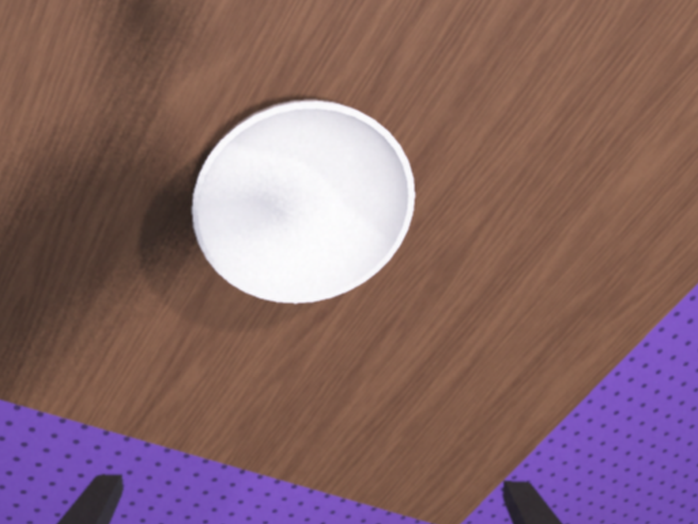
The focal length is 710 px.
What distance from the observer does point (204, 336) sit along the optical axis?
495mm

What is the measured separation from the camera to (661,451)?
1999 millimetres

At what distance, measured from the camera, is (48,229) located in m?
0.428

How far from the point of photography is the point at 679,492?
212.2cm

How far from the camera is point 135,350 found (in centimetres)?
48.9

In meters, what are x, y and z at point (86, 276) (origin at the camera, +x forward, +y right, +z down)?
(0.451, -0.171, 0.010)

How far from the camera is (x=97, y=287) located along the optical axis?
0.457 metres

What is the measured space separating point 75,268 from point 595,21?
0.351m

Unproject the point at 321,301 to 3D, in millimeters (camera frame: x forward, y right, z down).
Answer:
(500, -20, 28)

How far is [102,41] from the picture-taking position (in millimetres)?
378

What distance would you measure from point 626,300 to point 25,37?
452 millimetres

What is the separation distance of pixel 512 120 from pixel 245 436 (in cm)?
30.8

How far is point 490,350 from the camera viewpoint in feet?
1.831
